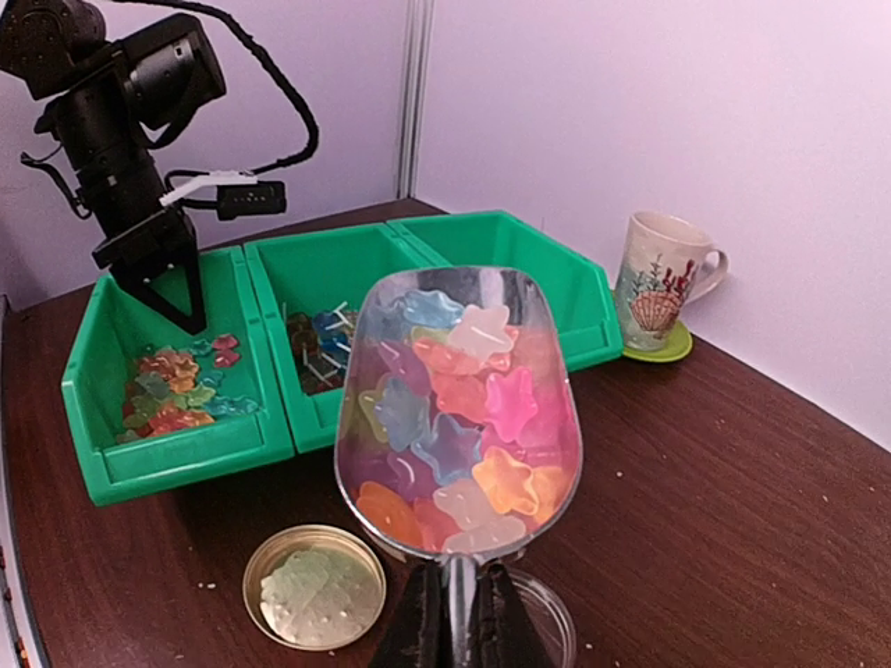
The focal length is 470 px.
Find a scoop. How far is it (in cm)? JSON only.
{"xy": [460, 446], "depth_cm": 11.1}
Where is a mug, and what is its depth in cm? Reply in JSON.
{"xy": [663, 277], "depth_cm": 44.5}
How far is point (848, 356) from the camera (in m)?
0.424
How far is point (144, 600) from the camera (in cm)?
21.5
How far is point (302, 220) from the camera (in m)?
0.747
